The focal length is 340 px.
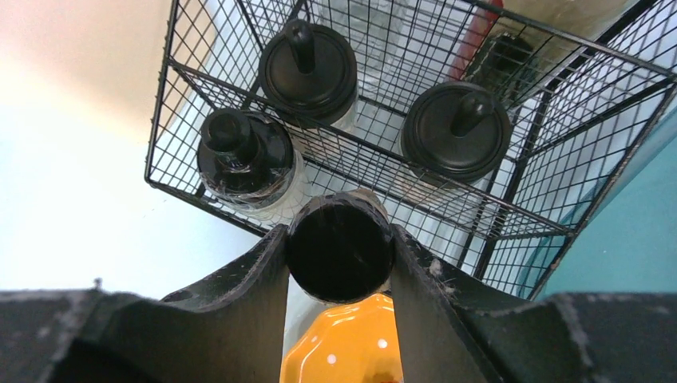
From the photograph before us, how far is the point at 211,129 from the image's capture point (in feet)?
0.552

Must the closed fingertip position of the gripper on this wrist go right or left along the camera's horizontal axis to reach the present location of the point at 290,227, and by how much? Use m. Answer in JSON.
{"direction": "left", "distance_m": 0.019}

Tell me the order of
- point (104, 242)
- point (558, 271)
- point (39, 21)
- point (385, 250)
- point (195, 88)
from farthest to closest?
point (39, 21)
point (104, 242)
point (558, 271)
point (195, 88)
point (385, 250)

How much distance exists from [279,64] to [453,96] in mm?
107

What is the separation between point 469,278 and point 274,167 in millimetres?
139

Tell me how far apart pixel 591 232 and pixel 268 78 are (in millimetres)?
323

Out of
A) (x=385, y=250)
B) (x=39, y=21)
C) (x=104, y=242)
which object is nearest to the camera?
(x=385, y=250)

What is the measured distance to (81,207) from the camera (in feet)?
1.165

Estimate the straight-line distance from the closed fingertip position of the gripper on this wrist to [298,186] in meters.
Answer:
0.098

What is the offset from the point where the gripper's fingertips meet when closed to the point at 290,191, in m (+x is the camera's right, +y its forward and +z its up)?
(-0.033, 0.079, 0.018)

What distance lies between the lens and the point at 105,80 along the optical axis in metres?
0.378

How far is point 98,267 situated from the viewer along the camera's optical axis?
343 mm

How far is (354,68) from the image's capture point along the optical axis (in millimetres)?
214

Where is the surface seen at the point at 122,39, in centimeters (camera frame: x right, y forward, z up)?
(-24.8, 38.5, 17.4)

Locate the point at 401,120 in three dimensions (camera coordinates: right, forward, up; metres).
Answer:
(0.060, 0.343, 0.073)

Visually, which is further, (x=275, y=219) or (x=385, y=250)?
(x=275, y=219)

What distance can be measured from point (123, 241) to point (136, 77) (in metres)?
0.180

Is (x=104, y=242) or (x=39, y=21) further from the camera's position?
(x=39, y=21)

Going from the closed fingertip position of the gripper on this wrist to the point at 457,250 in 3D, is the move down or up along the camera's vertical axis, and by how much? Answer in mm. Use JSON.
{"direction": "down", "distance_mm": 37}

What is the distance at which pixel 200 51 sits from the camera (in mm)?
345

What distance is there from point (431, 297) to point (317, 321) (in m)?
0.245

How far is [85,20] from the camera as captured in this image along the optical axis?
1.285 feet

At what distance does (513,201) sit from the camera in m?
0.302

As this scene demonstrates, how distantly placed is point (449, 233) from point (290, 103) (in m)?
0.205

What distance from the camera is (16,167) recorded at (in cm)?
36.7

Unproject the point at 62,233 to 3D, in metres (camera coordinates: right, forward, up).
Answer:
(-0.288, 0.351, -0.042)

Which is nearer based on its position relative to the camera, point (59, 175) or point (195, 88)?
point (195, 88)
